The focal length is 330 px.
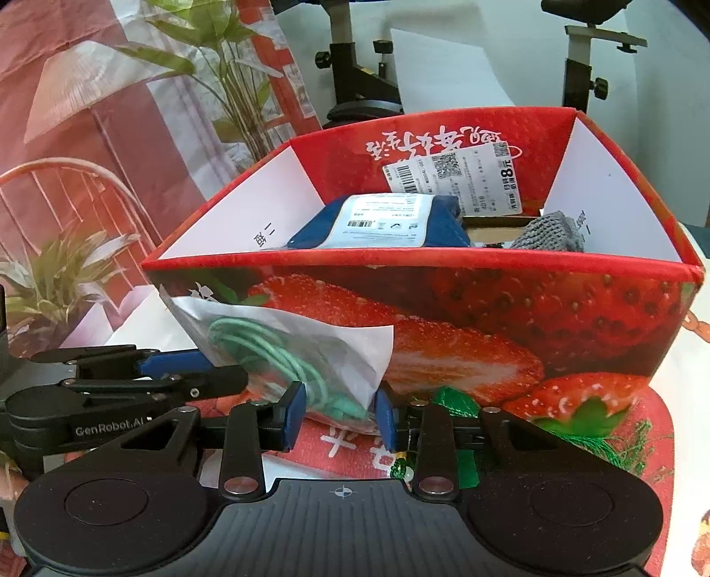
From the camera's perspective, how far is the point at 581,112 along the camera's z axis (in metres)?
0.184

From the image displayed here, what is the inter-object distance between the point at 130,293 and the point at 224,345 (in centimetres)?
38.0

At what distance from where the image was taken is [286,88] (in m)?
0.632

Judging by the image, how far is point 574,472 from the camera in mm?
51

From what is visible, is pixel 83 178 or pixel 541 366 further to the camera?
pixel 83 178

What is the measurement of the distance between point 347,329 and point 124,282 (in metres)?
0.450

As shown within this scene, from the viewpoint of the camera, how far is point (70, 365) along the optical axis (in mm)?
160

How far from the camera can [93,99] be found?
1.028 ft

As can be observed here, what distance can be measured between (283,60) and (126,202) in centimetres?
49.7

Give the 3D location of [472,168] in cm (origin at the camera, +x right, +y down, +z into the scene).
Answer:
(12.5, -13.4, 27.5)

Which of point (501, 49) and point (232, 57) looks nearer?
point (232, 57)

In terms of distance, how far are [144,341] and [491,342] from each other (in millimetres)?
407

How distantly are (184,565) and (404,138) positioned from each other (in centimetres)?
33.2

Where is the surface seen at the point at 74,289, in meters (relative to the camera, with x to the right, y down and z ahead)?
(-0.379, -0.031, 0.363)

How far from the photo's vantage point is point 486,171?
27.1cm

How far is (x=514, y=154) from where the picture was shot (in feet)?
0.808

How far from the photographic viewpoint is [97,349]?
0.630 ft

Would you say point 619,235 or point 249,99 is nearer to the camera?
point 619,235

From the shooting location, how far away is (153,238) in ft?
1.540

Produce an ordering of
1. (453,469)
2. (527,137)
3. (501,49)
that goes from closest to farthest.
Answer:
(453,469), (527,137), (501,49)

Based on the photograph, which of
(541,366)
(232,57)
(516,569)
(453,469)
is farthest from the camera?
(232,57)

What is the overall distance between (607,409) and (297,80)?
83.6 centimetres

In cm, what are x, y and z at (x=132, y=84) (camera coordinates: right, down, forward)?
(-33.0, -36.1, 35.8)
